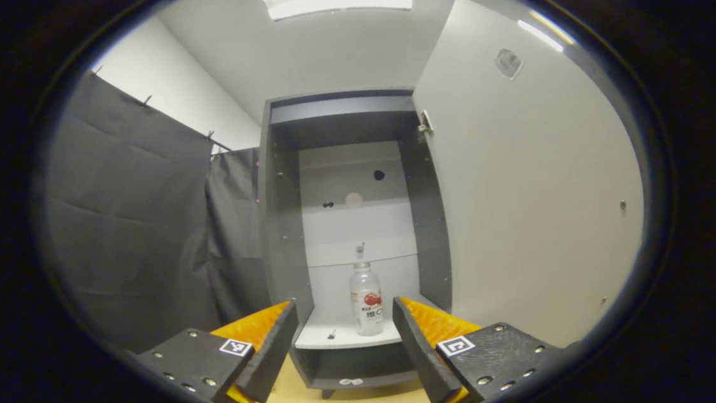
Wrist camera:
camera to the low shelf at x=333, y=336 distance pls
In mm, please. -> Around 352 mm
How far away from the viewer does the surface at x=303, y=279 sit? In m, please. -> Around 0.508 m
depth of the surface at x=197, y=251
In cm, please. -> Around 79.8 cm
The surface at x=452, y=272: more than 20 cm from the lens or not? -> Yes
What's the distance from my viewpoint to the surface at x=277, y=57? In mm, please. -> Around 1563 mm
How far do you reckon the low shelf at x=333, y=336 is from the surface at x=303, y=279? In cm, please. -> Around 20.8 cm
